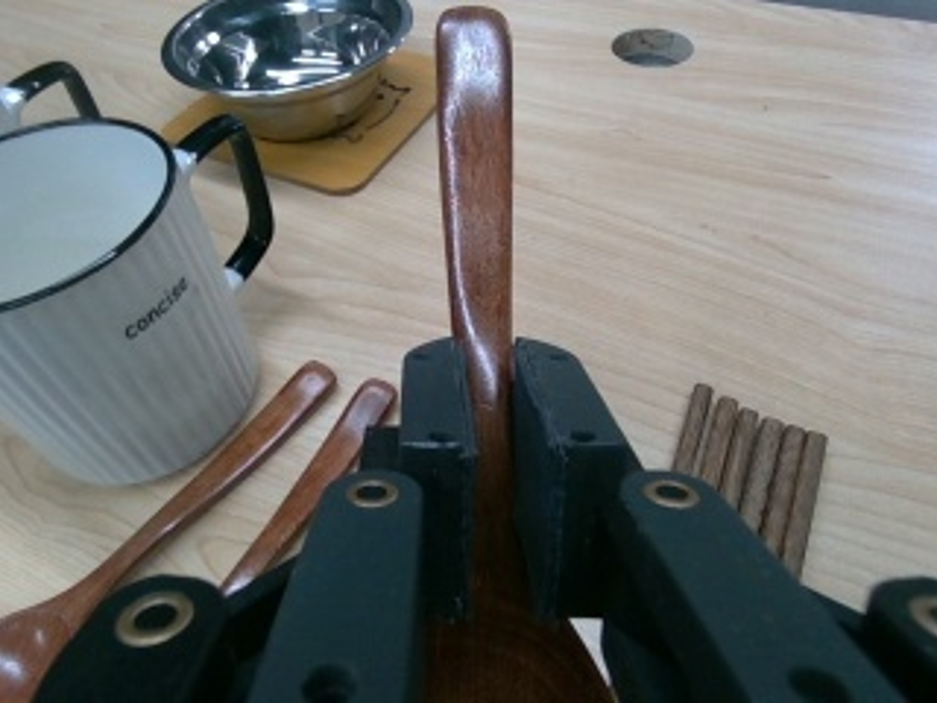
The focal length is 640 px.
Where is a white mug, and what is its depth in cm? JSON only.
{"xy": [33, 259], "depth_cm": 22.3}
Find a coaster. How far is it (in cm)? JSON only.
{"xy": [335, 162], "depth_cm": 33.7}
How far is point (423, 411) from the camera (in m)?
0.083
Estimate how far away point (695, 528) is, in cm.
6.5
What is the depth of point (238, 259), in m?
0.263
